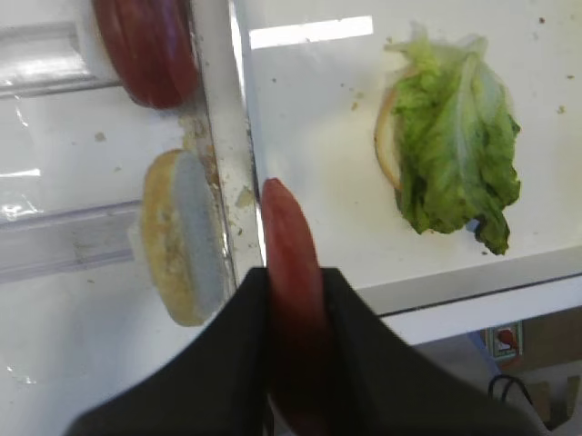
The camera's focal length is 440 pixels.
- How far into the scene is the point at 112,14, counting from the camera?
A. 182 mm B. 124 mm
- A.
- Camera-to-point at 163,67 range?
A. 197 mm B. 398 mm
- A.
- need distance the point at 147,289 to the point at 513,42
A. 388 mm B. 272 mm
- B.
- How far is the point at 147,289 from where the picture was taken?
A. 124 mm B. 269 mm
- B.
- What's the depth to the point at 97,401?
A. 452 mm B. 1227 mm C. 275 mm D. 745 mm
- C.
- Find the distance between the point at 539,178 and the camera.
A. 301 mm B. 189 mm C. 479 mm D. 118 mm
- A.
